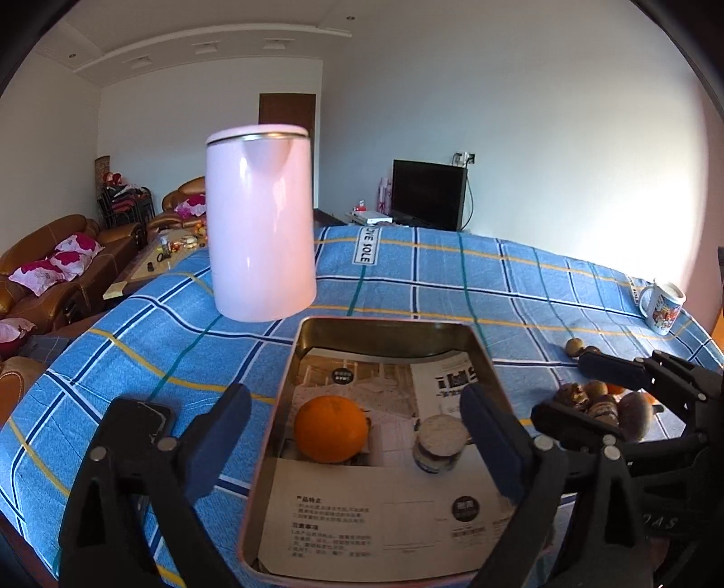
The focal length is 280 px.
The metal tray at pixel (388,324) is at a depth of 23.8 cm.
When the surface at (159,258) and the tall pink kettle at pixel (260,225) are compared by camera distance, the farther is the surface at (159,258).
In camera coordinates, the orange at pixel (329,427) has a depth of 15.1 cm.
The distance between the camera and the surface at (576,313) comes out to 34.9 cm.
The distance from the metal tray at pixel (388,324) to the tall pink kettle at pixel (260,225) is 16.1 cm.
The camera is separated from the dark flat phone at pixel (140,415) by 15.9 cm.
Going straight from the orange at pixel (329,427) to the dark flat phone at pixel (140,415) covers 15.7 cm.
